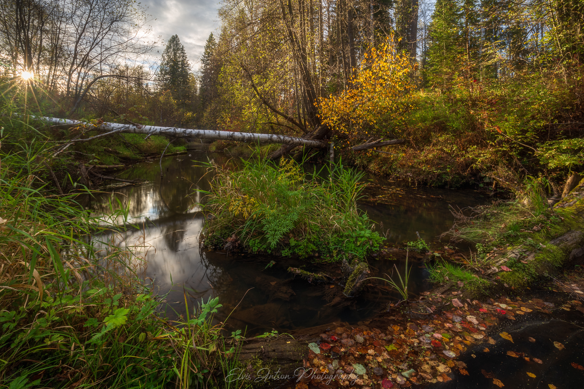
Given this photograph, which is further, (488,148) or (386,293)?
(488,148)

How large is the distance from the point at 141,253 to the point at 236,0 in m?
9.10

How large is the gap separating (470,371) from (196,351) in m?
2.16

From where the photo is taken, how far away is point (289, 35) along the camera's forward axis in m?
9.87

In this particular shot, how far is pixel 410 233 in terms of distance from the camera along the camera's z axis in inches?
220

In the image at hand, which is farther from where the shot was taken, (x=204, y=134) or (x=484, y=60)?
(x=484, y=60)

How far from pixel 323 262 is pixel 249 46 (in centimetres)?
973

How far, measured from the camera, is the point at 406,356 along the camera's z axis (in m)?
2.21

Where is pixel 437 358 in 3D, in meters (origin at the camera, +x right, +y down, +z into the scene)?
(1.26, 1.42, 2.17)

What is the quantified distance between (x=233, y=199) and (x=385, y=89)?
28.6 feet

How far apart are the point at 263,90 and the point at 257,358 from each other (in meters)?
11.2

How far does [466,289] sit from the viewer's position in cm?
308

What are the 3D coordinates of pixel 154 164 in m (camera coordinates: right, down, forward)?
(-8.63, -1.90, 15.76)

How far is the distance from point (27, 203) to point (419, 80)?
61.6 ft

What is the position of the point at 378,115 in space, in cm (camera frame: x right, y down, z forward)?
(382, -349, 1109)

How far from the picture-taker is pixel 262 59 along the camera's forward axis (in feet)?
36.0

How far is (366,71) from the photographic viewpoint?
10258 millimetres

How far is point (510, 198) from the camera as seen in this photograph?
671cm

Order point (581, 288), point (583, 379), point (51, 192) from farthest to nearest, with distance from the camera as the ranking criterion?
point (51, 192) → point (581, 288) → point (583, 379)

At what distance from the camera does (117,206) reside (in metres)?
8.15

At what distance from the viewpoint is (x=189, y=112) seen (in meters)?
31.7

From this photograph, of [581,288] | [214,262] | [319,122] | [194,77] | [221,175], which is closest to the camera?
[581,288]

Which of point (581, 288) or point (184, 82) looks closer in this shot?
point (581, 288)
